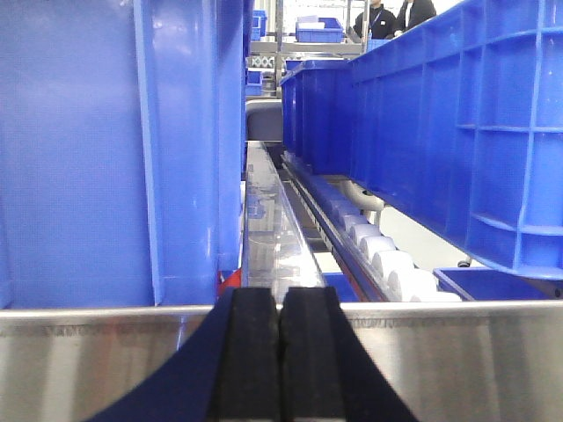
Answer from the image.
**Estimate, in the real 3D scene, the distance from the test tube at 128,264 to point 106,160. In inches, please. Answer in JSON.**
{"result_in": null}

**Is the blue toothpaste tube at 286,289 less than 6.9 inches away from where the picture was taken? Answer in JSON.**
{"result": null}

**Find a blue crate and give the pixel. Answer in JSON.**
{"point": [458, 132]}

